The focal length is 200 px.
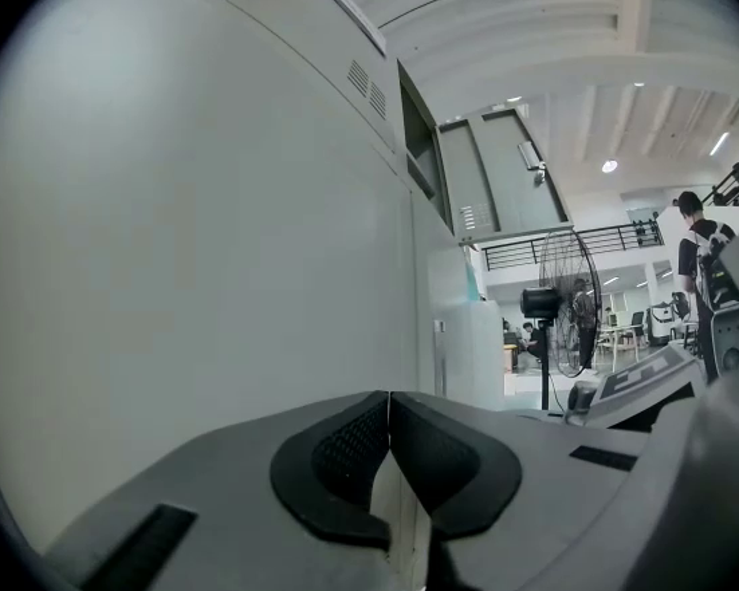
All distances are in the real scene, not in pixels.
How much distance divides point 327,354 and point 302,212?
0.268ft

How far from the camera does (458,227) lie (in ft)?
1.375

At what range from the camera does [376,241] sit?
0.151 m

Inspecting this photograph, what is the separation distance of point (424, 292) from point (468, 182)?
400 mm

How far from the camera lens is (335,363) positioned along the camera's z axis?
0.122 m

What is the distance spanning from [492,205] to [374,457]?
49.6 cm

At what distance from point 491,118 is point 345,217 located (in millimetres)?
658

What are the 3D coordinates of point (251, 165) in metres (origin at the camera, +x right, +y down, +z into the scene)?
(-0.055, -0.058, 0.076)

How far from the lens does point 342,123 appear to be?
130mm

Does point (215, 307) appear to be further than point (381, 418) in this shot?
No

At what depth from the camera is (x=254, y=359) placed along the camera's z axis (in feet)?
0.246

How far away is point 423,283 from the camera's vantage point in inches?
8.11

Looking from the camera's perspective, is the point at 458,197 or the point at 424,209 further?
the point at 458,197

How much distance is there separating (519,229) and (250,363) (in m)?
0.472

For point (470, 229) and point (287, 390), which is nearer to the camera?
point (287, 390)

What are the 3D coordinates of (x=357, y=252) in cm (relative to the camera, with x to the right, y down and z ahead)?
(-0.8, -2.9, 13.7)

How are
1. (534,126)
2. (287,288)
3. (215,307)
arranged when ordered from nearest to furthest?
(215,307), (287,288), (534,126)

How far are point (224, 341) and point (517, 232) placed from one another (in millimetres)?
471

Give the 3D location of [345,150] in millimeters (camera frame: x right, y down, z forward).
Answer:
(-20, -107, 131)

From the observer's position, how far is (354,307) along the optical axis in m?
0.134

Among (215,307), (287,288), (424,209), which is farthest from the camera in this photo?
(424,209)

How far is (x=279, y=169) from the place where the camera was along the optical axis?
8.9cm

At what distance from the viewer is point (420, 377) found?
0.181 meters
